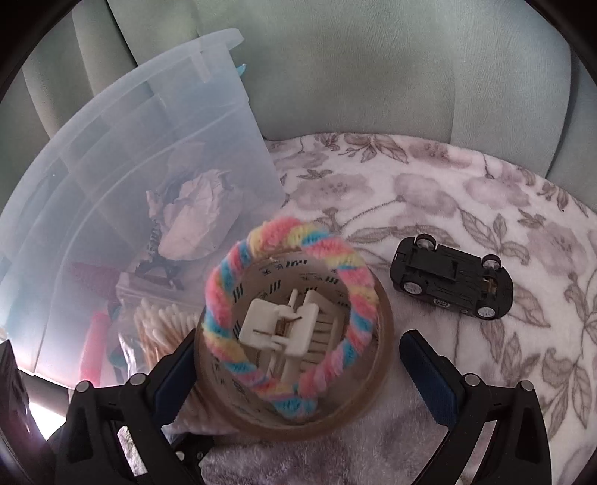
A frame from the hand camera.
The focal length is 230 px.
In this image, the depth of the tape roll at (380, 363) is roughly 7.7cm.
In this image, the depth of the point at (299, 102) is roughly 21.3cm.
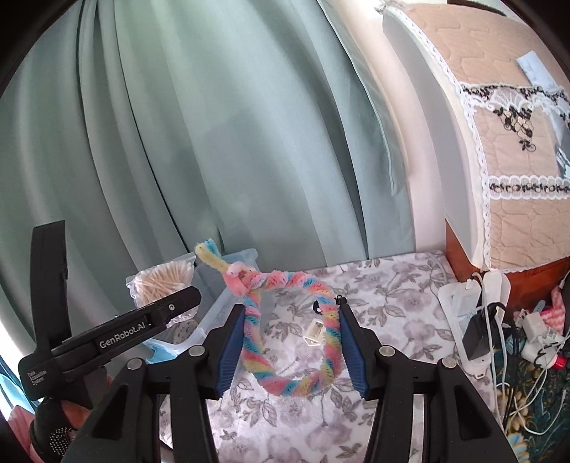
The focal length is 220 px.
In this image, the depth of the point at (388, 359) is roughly 6.7cm.
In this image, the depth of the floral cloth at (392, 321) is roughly 35.9cm.
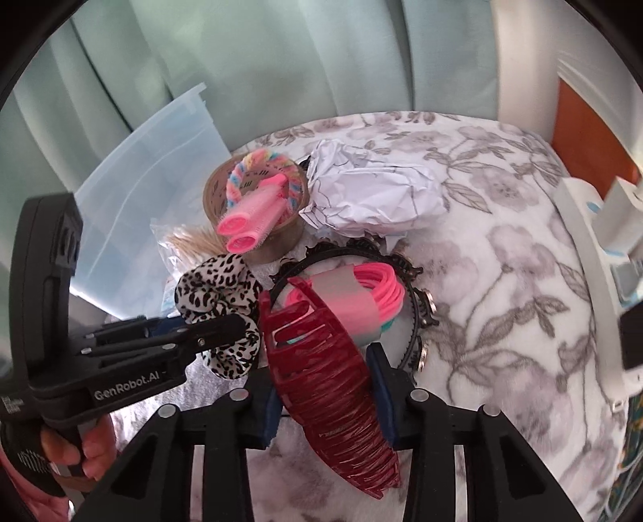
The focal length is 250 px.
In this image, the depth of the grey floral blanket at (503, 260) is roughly 14.1cm.
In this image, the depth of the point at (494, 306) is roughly 12.9cm.
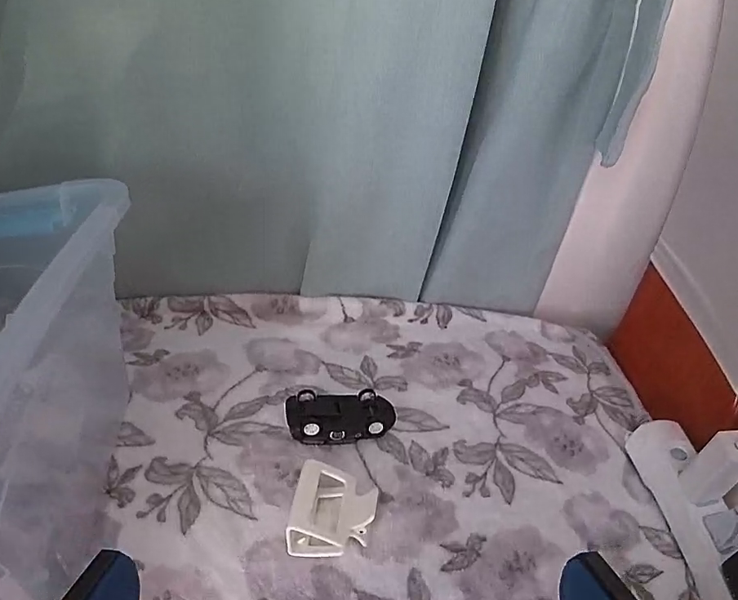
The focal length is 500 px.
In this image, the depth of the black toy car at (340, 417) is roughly 31.8cm.
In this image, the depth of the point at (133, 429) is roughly 31.0cm.
